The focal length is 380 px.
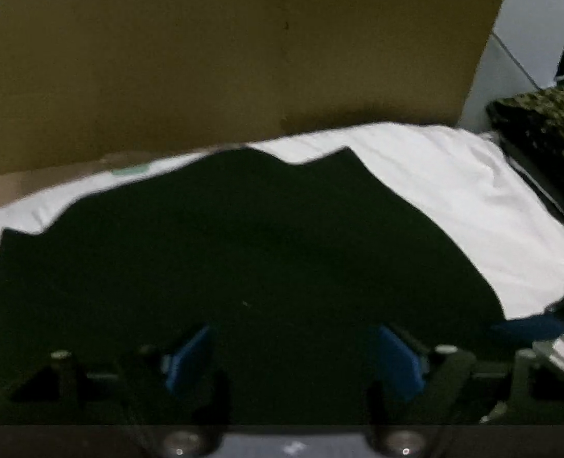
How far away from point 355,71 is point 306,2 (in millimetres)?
91

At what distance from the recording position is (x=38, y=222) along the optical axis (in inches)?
11.14

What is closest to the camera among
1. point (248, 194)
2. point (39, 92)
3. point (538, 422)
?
point (538, 422)

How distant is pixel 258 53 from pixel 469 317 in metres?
0.296

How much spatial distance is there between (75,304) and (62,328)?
1.9 cm

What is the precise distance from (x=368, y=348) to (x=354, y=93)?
274mm

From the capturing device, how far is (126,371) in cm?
8.5

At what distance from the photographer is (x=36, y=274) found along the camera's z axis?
220 mm

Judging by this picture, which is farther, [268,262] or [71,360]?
[268,262]

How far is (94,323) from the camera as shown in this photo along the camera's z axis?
0.202 m

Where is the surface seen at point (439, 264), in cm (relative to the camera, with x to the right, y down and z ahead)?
(10.7, 2.4, 24.4)

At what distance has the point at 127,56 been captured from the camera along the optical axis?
0.338 m

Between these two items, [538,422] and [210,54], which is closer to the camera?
[538,422]

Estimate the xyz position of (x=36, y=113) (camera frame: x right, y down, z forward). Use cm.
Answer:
(-27.6, -13.1, 34.9)

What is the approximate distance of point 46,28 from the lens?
0.970 ft

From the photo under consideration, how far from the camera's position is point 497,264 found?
25.8 centimetres

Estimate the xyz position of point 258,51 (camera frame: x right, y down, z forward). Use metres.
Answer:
(-0.024, -0.173, 0.343)

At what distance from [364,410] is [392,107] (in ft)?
1.068

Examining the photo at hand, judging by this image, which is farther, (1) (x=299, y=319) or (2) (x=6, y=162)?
(2) (x=6, y=162)

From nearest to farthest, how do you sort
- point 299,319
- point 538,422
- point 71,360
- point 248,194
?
point 538,422
point 71,360
point 299,319
point 248,194

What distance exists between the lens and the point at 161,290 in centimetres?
22.3

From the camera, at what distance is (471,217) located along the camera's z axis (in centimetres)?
29.5

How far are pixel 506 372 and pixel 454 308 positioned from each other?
15.3 cm
